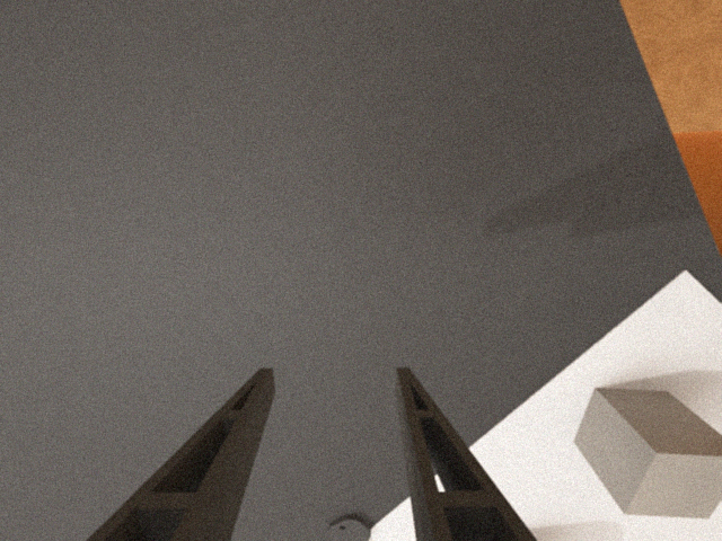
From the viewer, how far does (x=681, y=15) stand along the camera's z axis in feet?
1.412

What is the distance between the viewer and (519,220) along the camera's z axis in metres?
0.129

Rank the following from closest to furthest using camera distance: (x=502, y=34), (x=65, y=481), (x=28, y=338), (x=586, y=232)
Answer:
(x=502, y=34), (x=586, y=232), (x=28, y=338), (x=65, y=481)

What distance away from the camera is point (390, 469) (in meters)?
0.181

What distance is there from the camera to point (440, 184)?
0.407ft

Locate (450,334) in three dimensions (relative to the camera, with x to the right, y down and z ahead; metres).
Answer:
(0.042, 0.030, 0.148)

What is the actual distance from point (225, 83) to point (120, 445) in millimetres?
196

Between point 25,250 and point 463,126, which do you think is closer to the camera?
point 463,126

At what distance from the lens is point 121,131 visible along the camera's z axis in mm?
119

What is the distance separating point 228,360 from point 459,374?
0.372ft

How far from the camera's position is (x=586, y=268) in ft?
0.445

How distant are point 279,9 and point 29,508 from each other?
310mm

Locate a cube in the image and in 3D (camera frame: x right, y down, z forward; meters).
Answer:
(652, 453), at (0.114, 0.072, 0.125)

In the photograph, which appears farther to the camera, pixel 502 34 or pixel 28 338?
pixel 28 338

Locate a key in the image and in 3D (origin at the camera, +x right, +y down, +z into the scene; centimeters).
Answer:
[350, 529], at (-0.7, 15.8, 19.5)

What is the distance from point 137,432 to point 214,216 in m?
0.134

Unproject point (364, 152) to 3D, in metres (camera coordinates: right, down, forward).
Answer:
(0.001, -0.045, 0.120)

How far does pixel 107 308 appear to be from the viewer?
0.147 m

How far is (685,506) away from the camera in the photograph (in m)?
0.134
